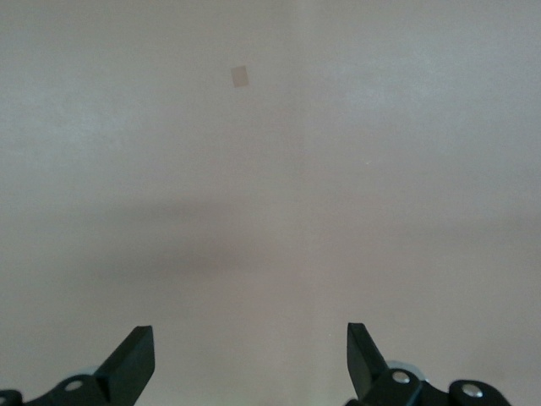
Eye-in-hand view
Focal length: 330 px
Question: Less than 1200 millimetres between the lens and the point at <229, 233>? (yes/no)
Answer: Yes

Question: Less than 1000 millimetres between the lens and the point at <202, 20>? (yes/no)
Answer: Yes

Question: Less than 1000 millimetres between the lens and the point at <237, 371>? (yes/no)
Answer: Yes

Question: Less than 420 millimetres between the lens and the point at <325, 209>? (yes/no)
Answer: No

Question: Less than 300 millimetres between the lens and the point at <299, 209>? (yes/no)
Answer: No

